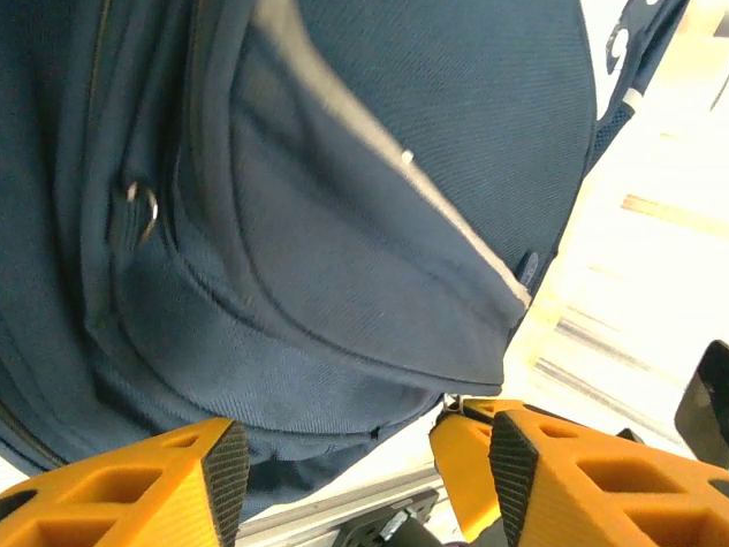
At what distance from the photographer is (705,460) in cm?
16.6

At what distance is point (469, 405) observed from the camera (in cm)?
18.1

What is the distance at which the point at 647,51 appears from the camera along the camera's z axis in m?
0.304

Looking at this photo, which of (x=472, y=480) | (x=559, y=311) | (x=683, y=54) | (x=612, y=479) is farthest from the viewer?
(x=559, y=311)

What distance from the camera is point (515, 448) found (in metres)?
0.079

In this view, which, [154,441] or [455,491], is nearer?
[154,441]

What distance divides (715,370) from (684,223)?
0.622 metres

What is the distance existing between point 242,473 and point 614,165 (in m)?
0.596

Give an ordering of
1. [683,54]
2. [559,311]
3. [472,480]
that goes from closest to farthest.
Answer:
[472,480], [683,54], [559,311]

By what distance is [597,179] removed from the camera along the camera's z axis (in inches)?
20.69

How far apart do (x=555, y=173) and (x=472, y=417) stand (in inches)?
4.50

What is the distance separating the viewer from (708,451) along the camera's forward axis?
16.5cm

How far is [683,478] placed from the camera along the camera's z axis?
0.206 feet

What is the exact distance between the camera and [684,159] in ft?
2.261

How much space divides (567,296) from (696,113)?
27.5 centimetres

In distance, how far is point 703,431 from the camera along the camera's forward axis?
0.555 ft

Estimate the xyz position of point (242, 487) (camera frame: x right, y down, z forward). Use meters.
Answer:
(-0.026, 0.045, 0.093)

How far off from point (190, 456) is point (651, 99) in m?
0.580

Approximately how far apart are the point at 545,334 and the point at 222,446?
2.119ft

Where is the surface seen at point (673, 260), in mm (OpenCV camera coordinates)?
(462, -19, 669)

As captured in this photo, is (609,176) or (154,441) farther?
(609,176)

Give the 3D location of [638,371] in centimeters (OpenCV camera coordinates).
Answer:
(40.5, 14.5, 66.2)
